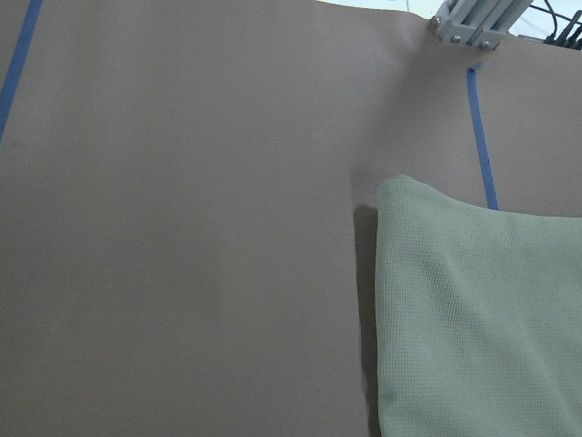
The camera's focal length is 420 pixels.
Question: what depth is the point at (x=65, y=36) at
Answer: Around 34.1 cm.

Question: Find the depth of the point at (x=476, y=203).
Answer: Around 36.9 cm.

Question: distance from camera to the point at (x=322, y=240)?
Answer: Around 32.3 cm.

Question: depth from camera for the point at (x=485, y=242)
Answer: Around 35.0 cm.

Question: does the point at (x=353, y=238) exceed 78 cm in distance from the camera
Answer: No.

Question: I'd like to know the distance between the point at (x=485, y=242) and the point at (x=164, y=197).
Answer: Around 25.9 cm.

